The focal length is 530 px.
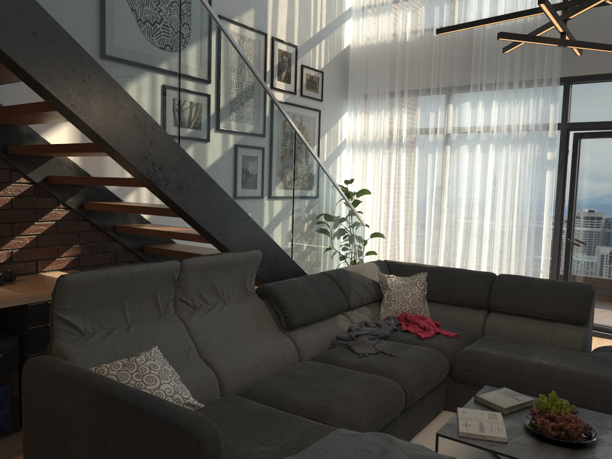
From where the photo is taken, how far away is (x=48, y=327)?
9.58ft

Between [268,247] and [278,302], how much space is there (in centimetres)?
45

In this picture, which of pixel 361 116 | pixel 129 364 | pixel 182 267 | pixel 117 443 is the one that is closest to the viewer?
pixel 117 443

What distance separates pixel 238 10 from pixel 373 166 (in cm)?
230

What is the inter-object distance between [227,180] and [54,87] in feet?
3.80

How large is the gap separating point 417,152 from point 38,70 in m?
4.44

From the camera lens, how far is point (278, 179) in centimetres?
358

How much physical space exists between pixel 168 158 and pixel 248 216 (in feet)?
2.35

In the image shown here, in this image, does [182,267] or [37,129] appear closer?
[182,267]

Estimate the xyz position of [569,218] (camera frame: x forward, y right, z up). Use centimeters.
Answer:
(538, 268, 11)

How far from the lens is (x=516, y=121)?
5.23 metres

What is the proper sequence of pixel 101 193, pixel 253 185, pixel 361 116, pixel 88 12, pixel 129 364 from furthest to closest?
pixel 361 116, pixel 101 193, pixel 253 185, pixel 88 12, pixel 129 364

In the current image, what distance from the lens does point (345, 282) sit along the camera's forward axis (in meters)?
3.76

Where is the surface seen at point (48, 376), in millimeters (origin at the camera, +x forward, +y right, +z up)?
(2036, -991, -566)

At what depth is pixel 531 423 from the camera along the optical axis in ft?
7.71

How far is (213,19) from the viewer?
3001mm

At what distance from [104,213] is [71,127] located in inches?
25.0

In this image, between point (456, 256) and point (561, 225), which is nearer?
point (561, 225)

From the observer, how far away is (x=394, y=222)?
19.8 ft

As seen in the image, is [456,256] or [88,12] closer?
[88,12]

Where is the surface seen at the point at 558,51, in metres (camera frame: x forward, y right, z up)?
(4.97, 2.37, 1.67)

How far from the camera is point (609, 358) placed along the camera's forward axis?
10.3ft

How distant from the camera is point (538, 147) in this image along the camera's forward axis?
509 cm
